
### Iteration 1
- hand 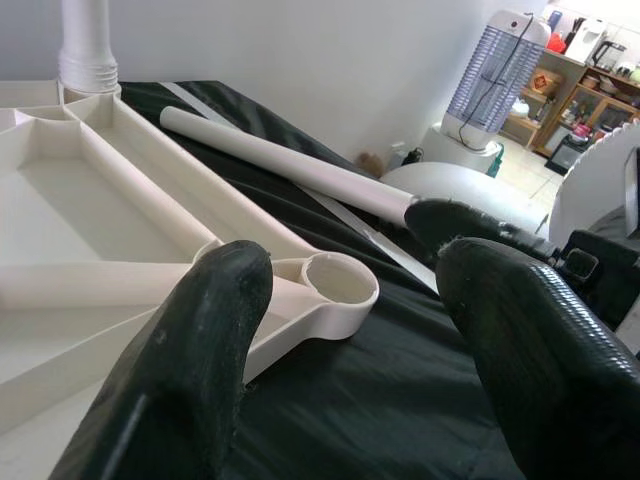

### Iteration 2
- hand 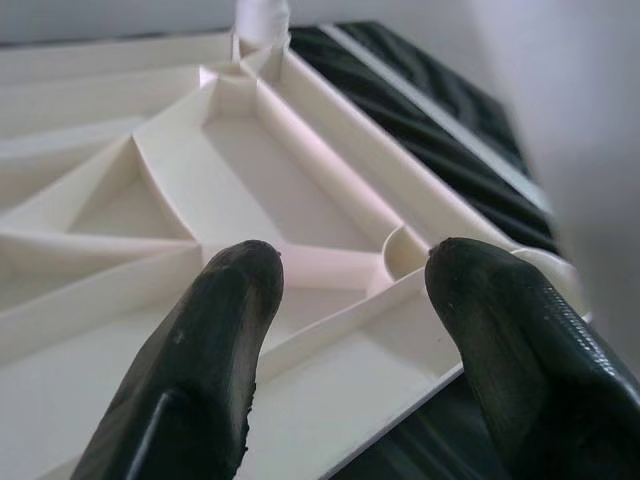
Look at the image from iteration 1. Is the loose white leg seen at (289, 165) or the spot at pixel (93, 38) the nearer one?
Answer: The spot at pixel (93, 38).
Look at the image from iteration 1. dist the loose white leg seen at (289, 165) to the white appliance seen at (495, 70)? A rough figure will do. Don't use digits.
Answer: Ninety-five centimetres.
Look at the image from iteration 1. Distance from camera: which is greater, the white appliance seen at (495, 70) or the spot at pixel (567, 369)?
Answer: The white appliance seen at (495, 70).
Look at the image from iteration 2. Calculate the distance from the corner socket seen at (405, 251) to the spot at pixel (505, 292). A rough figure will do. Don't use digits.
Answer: Seventeen centimetres.
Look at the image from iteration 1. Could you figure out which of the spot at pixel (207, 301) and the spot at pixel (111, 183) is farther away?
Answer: The spot at pixel (111, 183).
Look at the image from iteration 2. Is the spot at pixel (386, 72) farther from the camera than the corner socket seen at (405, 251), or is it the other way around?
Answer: The spot at pixel (386, 72).
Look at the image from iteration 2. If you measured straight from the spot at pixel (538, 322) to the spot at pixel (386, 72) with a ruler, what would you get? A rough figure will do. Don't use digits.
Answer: Forty-eight centimetres.
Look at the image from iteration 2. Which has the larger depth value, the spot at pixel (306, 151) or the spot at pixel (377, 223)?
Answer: The spot at pixel (306, 151).
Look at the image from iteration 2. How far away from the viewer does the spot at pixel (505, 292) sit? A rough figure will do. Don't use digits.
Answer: Seven centimetres.
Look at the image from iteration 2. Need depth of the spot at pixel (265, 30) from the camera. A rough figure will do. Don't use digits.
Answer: Thirty-two centimetres.
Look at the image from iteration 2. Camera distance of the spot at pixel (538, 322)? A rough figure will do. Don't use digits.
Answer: Six centimetres.
